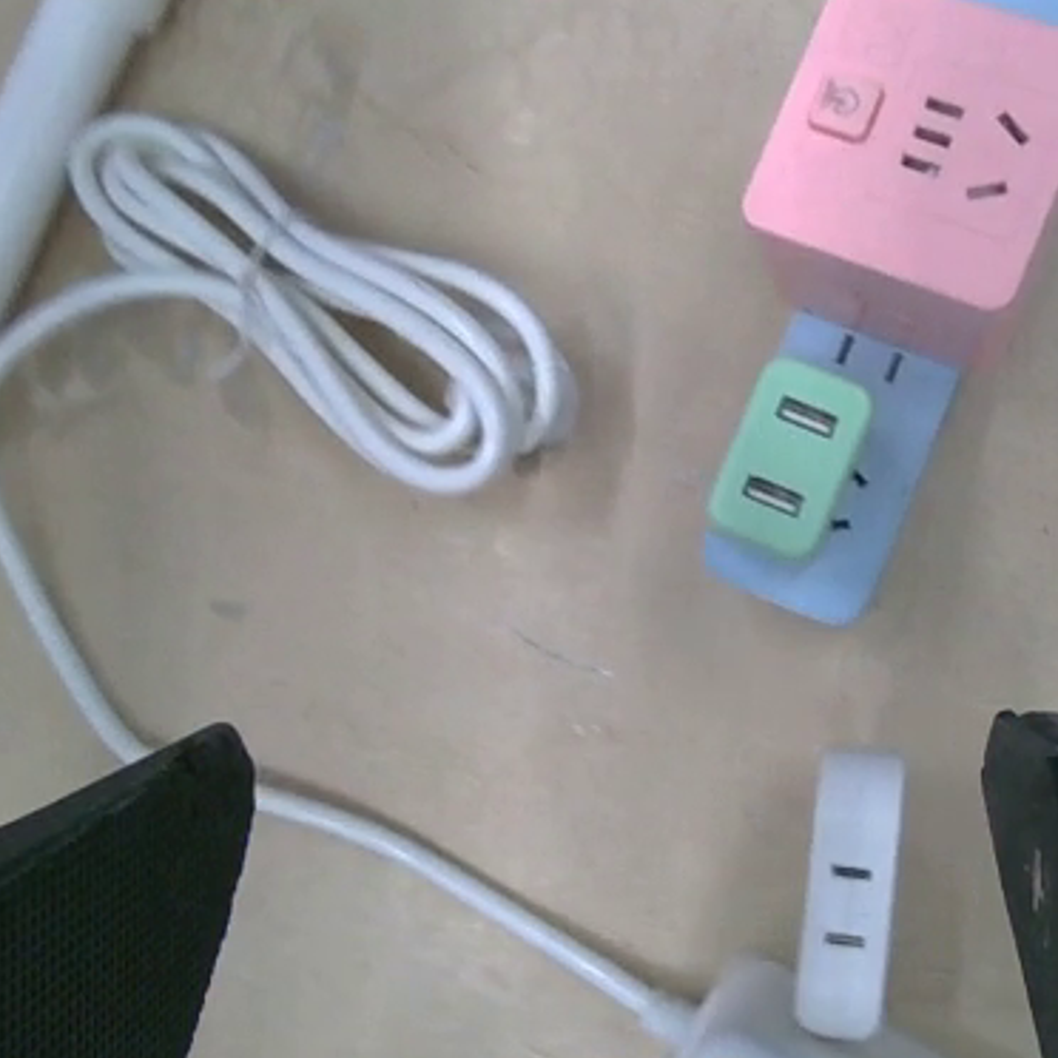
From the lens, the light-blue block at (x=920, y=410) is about 0.30 metres away.
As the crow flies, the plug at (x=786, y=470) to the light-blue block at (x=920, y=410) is 0.06 metres.
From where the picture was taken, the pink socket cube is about 0.24 metres away.
